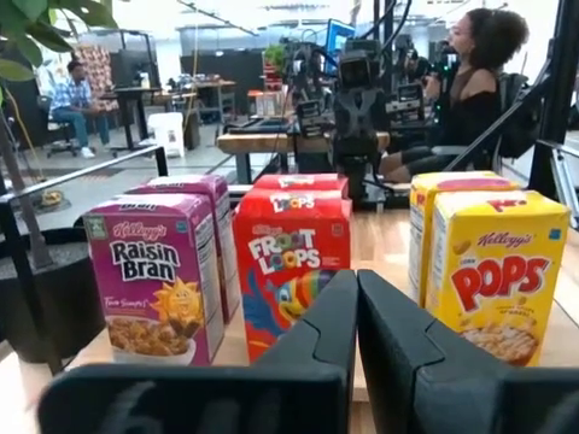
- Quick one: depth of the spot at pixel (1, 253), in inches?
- Around 16.5 in.
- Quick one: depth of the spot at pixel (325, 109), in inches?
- Around 23.8 in.
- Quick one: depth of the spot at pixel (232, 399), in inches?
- Around 1.4 in.
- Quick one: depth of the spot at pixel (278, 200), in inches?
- Around 10.3 in.
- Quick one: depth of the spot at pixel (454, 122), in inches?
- Around 74.8 in.
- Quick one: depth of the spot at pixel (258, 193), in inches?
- Around 10.7 in.
